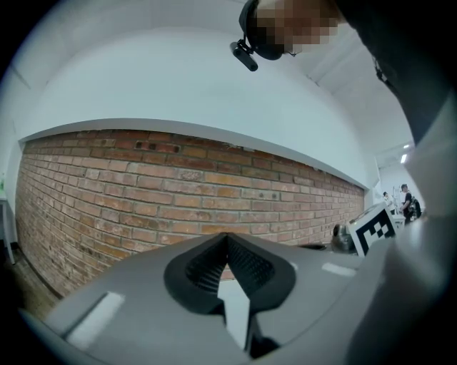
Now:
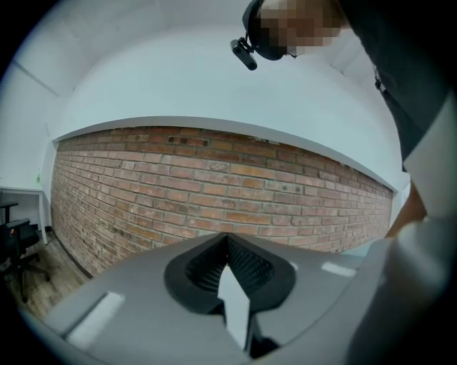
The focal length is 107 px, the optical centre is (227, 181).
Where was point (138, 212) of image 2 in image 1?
[104, 228]
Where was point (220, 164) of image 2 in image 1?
[192, 172]
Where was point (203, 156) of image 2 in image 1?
[173, 164]
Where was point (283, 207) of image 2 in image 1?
[261, 215]
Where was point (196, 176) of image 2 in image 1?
[165, 186]
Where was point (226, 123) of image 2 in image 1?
[199, 128]
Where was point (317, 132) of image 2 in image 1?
[292, 139]
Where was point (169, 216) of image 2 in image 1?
[138, 232]
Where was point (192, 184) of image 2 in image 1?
[162, 196]
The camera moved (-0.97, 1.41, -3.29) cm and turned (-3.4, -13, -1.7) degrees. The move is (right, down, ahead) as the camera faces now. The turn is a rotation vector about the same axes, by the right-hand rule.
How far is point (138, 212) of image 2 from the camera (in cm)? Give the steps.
Match in image 1: (104, 228)
Lens distortion: too large to triangulate
Depth ≈ 46.1 cm
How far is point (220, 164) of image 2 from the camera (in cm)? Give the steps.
Match in image 1: (192, 172)
Lens distortion: small
Corrected for the turn = (192, 172) rotated by (3.4, 13, 1.7) degrees = (218, 165)
Disparity in x = 218 − 220 = -2 px, too small to triangulate
Depth ≈ 51.0 cm
